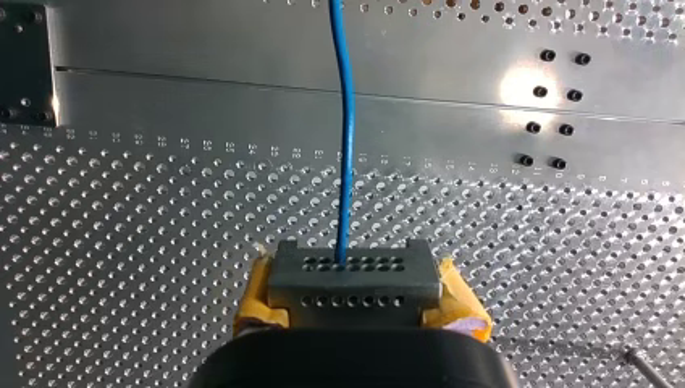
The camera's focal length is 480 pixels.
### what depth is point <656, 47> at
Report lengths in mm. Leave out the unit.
412

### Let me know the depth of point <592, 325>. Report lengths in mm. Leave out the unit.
494

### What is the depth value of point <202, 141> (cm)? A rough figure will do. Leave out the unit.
43

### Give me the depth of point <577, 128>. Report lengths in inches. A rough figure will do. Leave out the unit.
17

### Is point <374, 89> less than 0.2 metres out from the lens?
No

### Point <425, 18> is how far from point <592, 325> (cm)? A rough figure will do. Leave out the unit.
34

